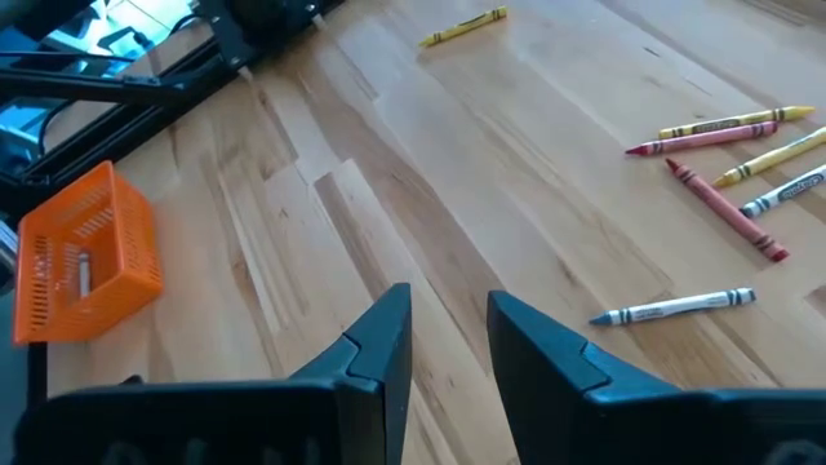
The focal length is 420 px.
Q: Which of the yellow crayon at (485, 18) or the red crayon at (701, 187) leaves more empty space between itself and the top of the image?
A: The red crayon
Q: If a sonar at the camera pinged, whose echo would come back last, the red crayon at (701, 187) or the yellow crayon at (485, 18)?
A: The yellow crayon
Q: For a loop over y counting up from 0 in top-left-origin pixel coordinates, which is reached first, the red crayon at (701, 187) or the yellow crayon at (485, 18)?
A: The yellow crayon
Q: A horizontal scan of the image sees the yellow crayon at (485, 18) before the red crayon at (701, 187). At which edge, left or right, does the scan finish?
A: Right
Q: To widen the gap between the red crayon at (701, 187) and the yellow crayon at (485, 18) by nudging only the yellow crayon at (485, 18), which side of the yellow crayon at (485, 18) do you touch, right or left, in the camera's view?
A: Right
